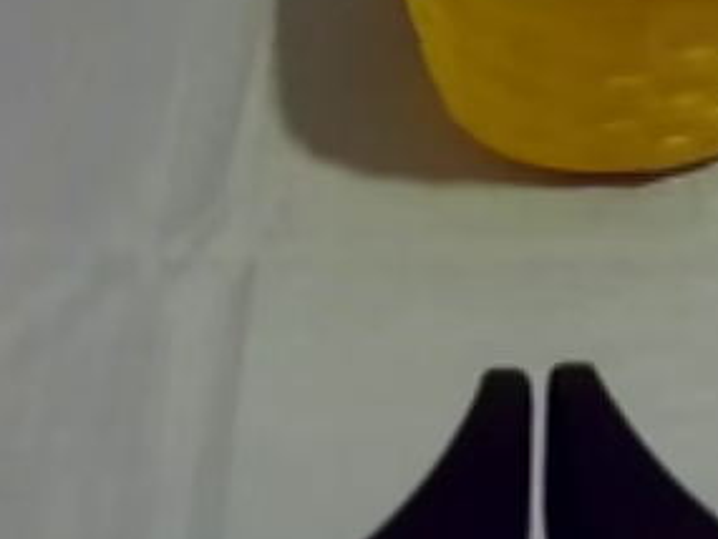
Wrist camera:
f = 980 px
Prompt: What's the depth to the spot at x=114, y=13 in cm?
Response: 44.8

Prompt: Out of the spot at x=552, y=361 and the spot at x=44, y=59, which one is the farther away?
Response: spot at x=44, y=59

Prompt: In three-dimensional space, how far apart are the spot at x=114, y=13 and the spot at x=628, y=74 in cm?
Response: 25.4

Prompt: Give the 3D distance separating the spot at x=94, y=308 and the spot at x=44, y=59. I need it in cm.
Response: 14.8

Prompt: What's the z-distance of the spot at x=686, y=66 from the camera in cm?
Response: 31.4

